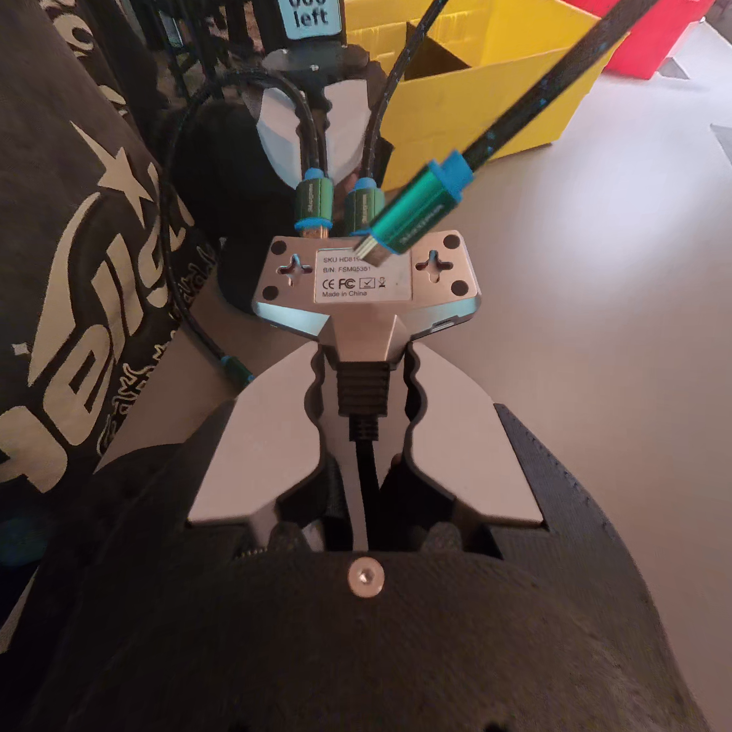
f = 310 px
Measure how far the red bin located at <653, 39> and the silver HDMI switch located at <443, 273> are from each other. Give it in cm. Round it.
74 cm
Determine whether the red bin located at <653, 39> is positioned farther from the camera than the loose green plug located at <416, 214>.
Yes
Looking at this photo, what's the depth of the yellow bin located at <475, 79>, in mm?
281 mm
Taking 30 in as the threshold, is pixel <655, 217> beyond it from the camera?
No
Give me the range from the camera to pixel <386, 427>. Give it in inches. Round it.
9 in
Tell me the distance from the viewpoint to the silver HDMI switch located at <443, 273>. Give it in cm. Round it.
13 cm
